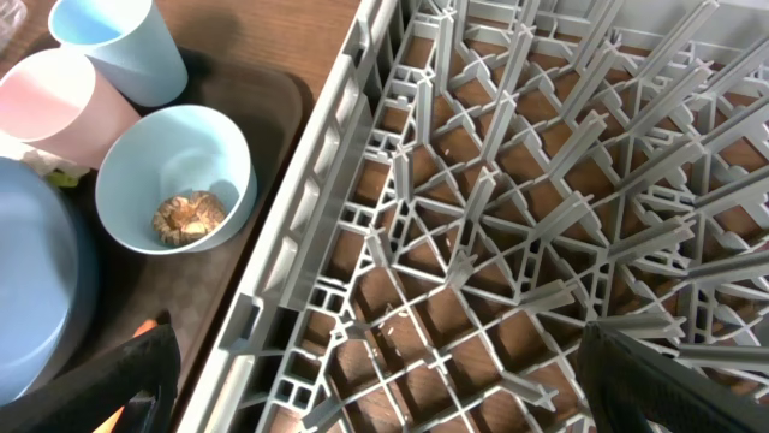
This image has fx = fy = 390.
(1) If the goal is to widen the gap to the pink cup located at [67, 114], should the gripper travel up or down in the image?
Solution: down
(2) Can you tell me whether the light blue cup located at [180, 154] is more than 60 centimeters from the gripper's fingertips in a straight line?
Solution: no
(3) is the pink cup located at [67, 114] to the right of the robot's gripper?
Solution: no
